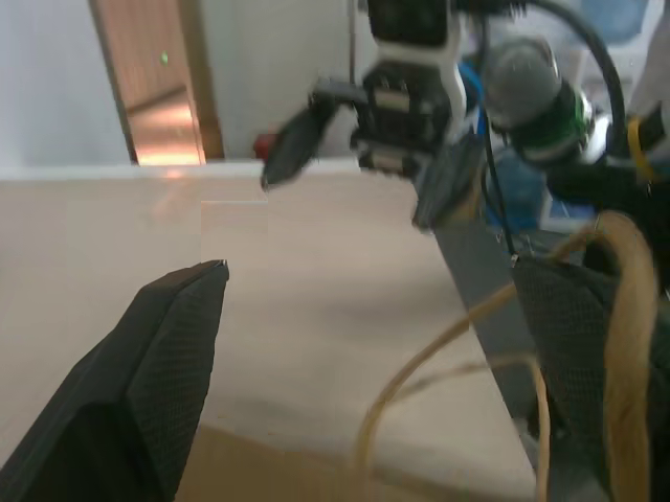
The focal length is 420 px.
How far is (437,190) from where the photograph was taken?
180 mm

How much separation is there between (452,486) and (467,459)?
22 millimetres

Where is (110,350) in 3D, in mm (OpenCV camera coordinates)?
(-34, 15, 63)

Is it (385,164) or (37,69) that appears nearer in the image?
(385,164)

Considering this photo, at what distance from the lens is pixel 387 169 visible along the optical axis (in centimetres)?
25.0

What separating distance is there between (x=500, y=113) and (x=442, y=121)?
0.11 meters

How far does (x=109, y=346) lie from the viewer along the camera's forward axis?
0.06 m

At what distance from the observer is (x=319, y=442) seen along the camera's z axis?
264 mm

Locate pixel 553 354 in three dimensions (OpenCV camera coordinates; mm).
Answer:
(44, 20, 82)

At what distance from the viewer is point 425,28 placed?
0.21 m

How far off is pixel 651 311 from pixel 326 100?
0.20 m

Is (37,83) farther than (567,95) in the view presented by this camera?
Yes

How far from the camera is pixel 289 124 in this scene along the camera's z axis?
0.22 metres

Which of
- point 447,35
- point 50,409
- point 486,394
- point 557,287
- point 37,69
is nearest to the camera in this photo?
point 50,409

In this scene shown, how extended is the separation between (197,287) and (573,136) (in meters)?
0.32

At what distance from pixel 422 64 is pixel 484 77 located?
0.302ft

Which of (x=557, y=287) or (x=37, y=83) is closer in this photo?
(x=557, y=287)

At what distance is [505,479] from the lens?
0.24 meters

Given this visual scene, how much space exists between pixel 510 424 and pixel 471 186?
0.18m

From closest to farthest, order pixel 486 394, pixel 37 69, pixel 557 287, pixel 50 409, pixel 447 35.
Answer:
pixel 50 409, pixel 557 287, pixel 447 35, pixel 486 394, pixel 37 69

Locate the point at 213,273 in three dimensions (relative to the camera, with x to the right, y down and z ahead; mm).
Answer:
(-27, 4, 94)

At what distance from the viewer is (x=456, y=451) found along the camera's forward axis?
0.26 m

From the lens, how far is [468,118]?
24.2 cm
